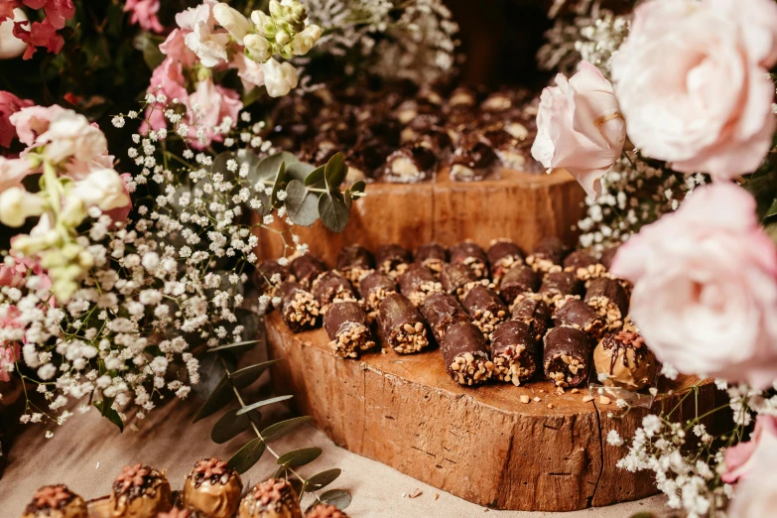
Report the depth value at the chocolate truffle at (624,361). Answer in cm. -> 51.7 cm
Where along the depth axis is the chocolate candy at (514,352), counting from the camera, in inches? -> 21.0 in
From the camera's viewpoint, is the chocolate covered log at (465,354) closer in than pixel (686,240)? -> no
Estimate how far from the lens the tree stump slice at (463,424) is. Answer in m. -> 0.536 m
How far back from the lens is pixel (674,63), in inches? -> 16.3 in
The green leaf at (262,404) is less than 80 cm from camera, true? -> yes
